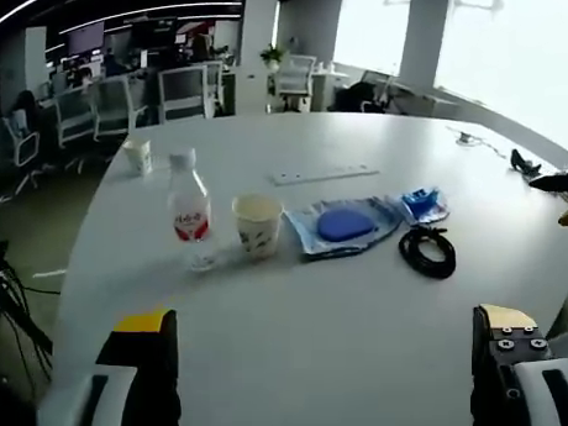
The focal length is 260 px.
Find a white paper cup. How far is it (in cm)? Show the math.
Pixel: (257, 211)
Opposite edges: (257, 195), (257, 258)
Span in pixels = 258 − 195 = 63 px
Real span ≈ 9.3 cm
Depth = focal length × real span ÷ span in pixels = 260 × 9.3 ÷ 63 = 38.4 cm
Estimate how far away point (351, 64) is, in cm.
384.6
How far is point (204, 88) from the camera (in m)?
1.932
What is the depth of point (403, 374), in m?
0.243
